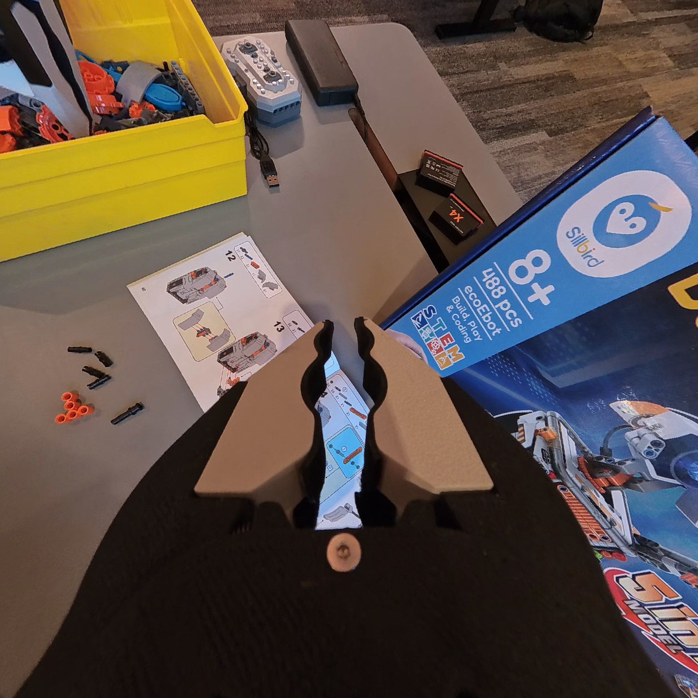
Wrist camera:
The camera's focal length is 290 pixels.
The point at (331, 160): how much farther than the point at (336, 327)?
about 2.3 inches

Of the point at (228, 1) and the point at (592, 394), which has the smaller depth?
the point at (592, 394)

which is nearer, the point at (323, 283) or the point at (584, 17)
the point at (323, 283)

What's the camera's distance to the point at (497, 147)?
about 58.7 inches

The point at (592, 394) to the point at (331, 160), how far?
about 14.5 inches

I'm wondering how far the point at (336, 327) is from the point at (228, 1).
about 81.4 inches

